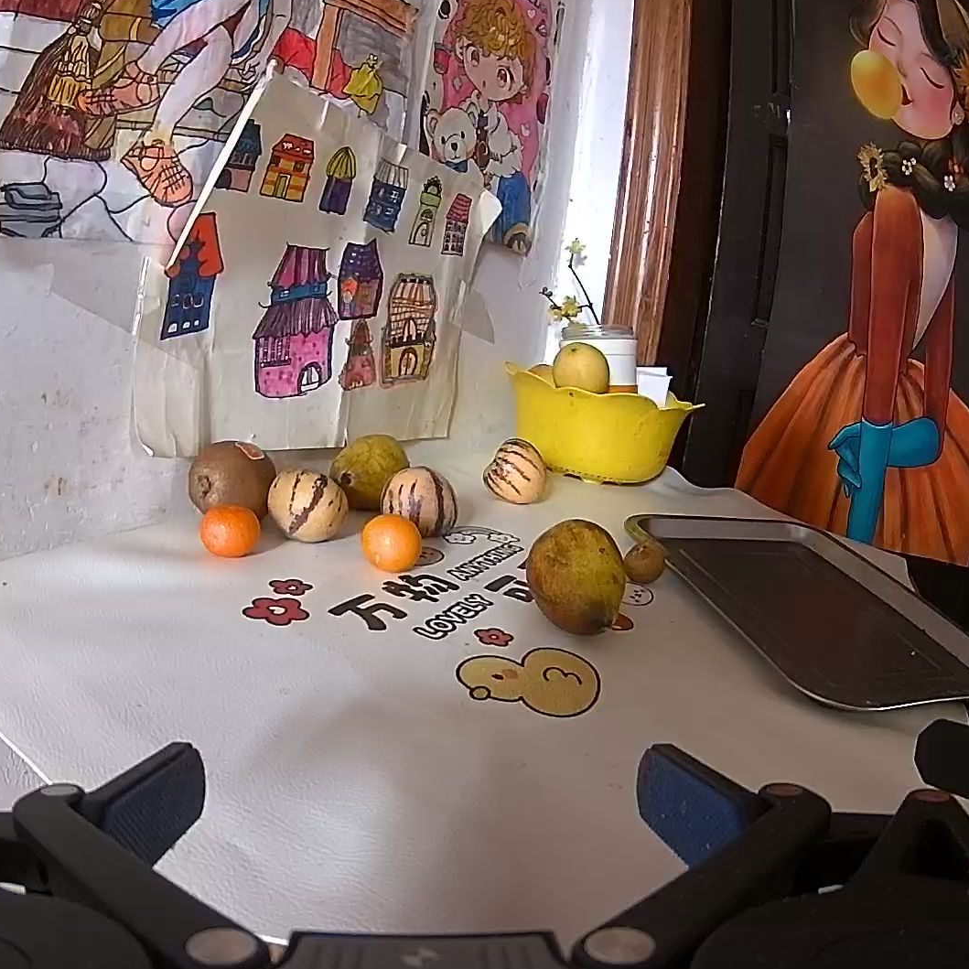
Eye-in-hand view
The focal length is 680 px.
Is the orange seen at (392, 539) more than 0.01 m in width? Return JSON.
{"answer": true}
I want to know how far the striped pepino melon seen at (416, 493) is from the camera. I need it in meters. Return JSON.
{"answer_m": 0.440}
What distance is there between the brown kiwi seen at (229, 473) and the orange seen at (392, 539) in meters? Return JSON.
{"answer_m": 0.111}
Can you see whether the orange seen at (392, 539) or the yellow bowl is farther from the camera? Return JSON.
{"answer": "yellow bowl"}
